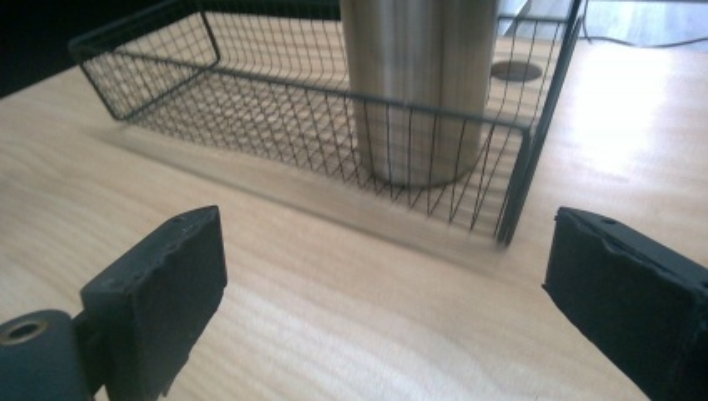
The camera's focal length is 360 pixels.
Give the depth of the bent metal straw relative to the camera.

no bent metal straw in this image

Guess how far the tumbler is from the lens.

~19.9 centimeters

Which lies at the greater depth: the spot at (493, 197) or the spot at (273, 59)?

the spot at (273, 59)

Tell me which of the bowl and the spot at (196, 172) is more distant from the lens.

not visible

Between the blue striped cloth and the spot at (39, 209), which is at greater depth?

can't see any blue striped cloth

